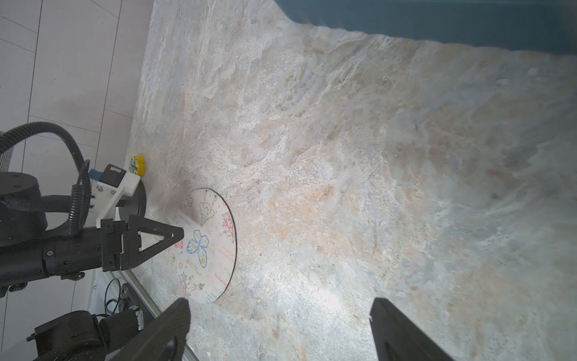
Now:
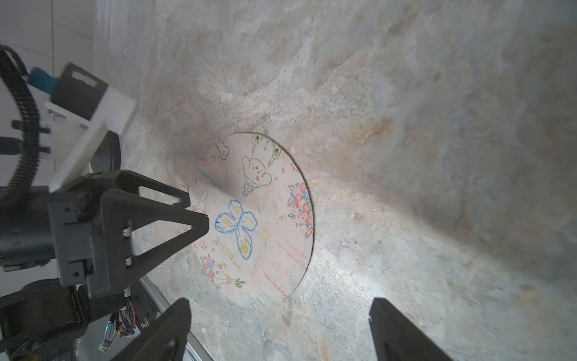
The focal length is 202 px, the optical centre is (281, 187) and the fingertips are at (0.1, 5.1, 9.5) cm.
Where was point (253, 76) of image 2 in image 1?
[250, 155]
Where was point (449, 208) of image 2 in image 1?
[369, 240]
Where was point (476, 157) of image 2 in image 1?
[378, 209]
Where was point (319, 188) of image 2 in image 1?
[294, 229]
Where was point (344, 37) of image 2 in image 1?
[304, 138]
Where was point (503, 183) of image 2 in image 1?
[392, 224]
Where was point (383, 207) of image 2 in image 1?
[333, 241]
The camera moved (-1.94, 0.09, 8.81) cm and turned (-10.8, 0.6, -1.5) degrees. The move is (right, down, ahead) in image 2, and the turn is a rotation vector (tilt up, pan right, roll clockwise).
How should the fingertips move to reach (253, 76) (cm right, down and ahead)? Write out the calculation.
Same point in image 1: (250, 155)
Lens distortion: small, but non-square pixels can throw off triangulation
Depth by eye ≈ 20.3 cm
Right of the camera ≈ -2.8 cm
Down from the camera ≈ -10.4 cm
Offset = (right, down, depth) - fingertips = (-2.8, -10.4, 20.3) - (0.1, 5.1, 9.5) = (-2.9, -15.5, 10.8) cm
Between the fingers? no
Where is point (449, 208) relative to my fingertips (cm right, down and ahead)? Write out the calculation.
Same point in image 1: (369, 240)
Lens distortion: small
Corrected for the turn = (369, 240) rotated by (10.8, -0.6, 1.5) degrees = (363, 203)
Parallax in x = 363 - 449 = -86 px
Pixels from centre = 363 - 281 = 82 px
Depth = (focal length × move right - pixels from centre × move ahead) / parallax = (202 × (-1.94) - 82 × 8.81) / (-86) = (-391.88 - 722.42) / (-86) = -1114.3 / (-86) = 13.0 cm
Right of the camera ≈ 10.9 cm
Down from the camera ≈ 1.2 cm
Offset = (right, down, depth) - fingertips = (10.9, 1.2, 13.0) - (0.1, 5.1, 9.5) = (10.8, -3.9, 3.5) cm
Between the fingers? no
